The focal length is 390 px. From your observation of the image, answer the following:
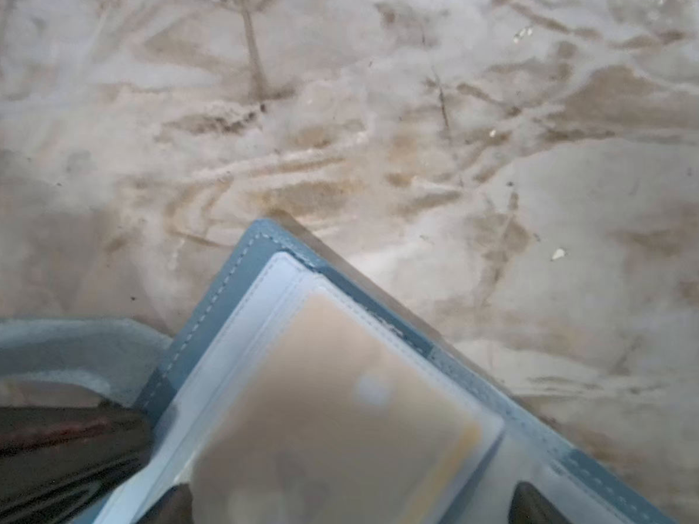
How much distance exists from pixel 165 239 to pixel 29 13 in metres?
0.075

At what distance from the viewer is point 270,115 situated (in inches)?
4.52

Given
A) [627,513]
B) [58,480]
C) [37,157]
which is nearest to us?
[58,480]

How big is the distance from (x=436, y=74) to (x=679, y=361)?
0.099 m

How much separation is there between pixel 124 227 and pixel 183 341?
3.6cm

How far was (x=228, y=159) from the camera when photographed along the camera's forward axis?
0.114 m

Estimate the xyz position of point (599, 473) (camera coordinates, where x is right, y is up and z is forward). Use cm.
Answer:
(6.3, -5.0, 9.7)

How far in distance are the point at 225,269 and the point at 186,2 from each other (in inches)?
2.91

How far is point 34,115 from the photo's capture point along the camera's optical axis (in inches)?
4.63

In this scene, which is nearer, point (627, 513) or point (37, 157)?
point (627, 513)

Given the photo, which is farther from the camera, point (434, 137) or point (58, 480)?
point (434, 137)

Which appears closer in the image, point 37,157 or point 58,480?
point 58,480

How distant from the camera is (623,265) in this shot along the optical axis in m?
0.108

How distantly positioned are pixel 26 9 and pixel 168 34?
0.143 feet

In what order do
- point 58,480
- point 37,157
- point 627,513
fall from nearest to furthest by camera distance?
point 58,480 < point 627,513 < point 37,157

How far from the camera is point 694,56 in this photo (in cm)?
11.2

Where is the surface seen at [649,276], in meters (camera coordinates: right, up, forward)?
(0.082, -0.004, 0.107)

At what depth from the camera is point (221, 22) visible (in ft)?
0.386

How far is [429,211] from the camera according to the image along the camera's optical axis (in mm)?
111

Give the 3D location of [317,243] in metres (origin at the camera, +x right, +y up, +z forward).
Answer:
(-0.009, 0.005, 0.111)

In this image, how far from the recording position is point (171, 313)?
0.111m

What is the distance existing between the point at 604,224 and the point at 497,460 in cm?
6.6

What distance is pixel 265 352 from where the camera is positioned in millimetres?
104
